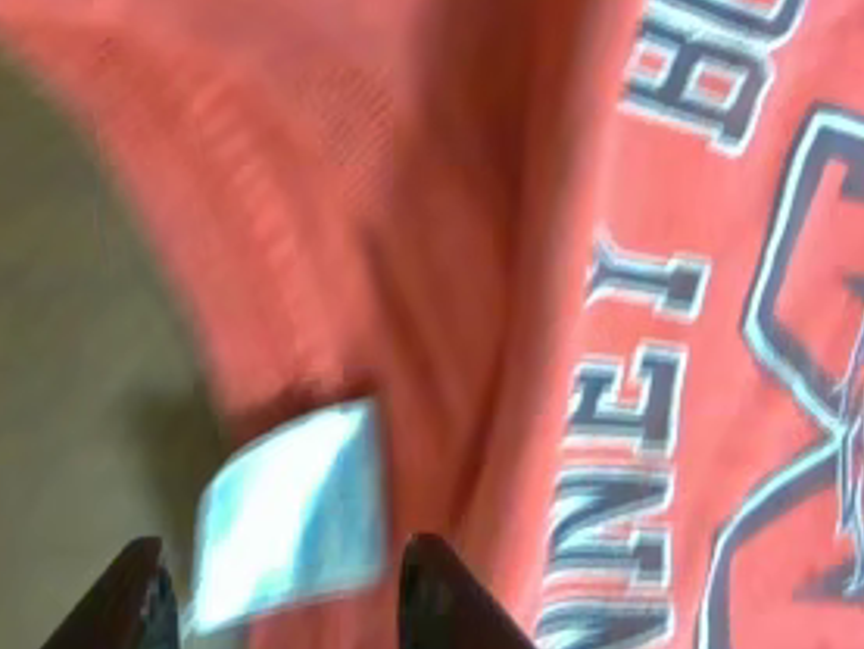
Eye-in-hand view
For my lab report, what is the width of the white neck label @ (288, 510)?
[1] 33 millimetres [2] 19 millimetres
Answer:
[1]
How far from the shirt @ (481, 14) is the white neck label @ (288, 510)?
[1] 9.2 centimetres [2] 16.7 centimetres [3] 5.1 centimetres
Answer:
[1]
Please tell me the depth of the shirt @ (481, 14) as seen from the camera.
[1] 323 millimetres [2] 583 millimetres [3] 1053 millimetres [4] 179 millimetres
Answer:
[4]
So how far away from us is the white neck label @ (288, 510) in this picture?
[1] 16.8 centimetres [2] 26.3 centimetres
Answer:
[1]
